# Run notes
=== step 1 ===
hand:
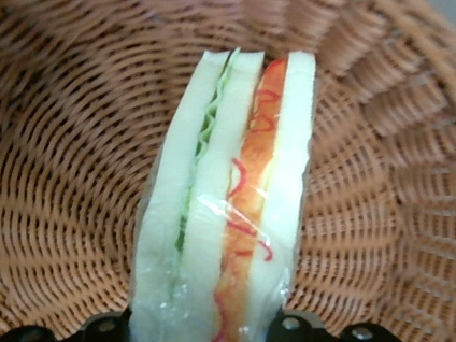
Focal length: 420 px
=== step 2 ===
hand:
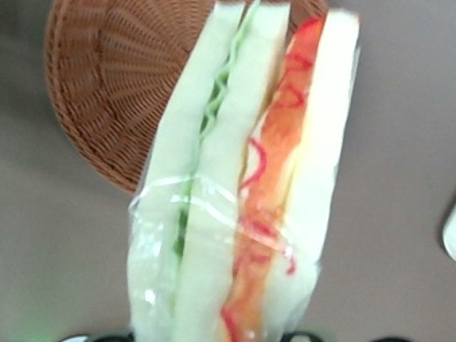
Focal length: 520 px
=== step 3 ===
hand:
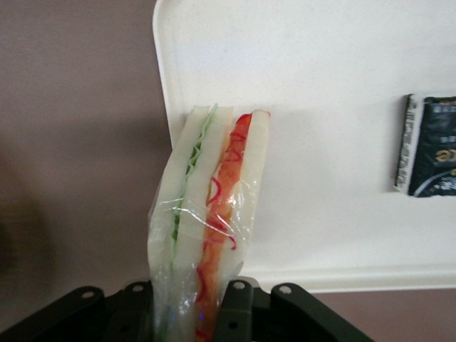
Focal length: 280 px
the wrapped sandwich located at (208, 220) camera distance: 13.0cm
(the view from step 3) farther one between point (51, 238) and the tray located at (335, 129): Point (51, 238)
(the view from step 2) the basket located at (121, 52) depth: 56.5cm
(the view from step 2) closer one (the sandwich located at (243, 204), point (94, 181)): The sandwich located at (243, 204)
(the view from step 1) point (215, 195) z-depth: 13.1cm
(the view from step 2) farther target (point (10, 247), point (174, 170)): Point (10, 247)
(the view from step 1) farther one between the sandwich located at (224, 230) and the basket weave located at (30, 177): The basket weave
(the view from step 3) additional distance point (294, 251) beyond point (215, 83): 4.9cm
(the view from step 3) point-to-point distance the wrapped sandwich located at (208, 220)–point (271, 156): 11.3cm
